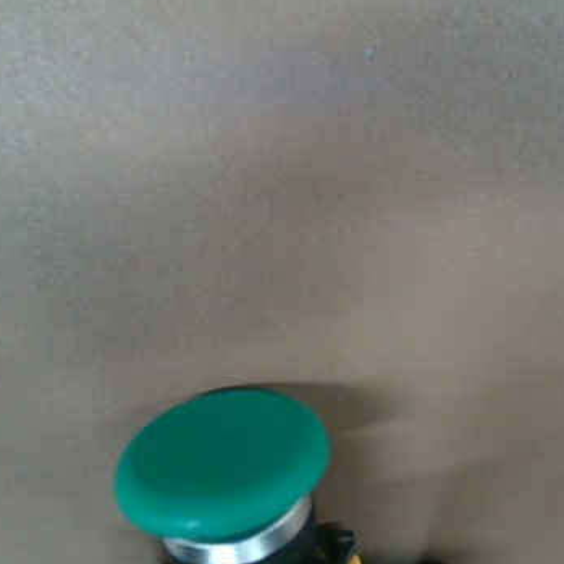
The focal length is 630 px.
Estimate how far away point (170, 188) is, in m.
0.11
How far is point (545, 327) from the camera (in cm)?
12.4
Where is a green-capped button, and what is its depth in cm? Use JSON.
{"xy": [214, 469], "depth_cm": 11.0}
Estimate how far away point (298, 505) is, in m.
0.11
